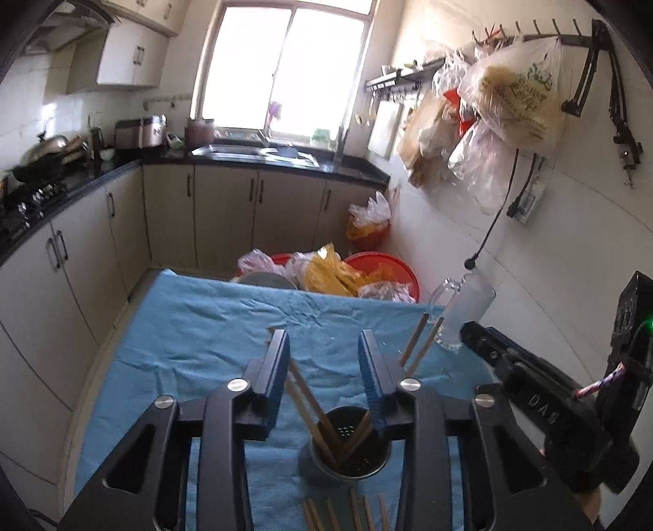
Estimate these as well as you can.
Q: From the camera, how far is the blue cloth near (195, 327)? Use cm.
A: 38.1cm
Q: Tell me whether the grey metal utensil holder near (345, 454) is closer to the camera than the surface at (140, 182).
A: Yes
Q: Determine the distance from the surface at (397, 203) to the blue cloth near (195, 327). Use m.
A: 1.107m
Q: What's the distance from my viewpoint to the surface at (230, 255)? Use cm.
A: 149.4cm
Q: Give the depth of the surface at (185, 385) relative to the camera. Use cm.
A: 29.0cm
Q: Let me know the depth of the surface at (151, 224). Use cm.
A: 128.9cm
